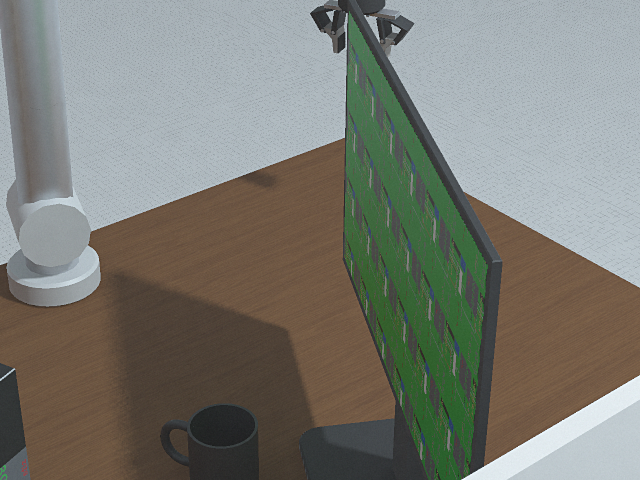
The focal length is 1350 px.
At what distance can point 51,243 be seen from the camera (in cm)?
166.0

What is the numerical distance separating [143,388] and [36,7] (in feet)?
1.481

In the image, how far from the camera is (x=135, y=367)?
1.594 m

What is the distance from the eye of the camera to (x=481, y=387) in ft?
3.346

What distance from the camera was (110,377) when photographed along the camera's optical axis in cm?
157.7

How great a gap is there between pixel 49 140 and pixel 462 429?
2.407 feet

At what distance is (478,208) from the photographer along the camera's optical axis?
192.1 centimetres

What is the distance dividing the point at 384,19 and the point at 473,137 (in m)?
2.337

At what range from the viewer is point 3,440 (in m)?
1.267

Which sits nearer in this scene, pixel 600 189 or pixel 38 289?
pixel 38 289

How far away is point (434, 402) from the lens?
3.841 feet

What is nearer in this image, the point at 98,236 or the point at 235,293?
the point at 235,293

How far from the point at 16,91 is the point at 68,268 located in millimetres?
251

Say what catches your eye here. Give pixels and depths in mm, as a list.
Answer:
- mug [220, 433]: 1423 mm

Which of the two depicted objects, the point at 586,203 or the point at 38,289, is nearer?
the point at 38,289

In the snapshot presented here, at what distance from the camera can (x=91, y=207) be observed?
3620 millimetres

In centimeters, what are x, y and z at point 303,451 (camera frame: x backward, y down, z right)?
(-145.1, 22.8, -1.8)

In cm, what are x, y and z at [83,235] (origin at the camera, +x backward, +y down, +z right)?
(-167.0, -0.6, -29.3)
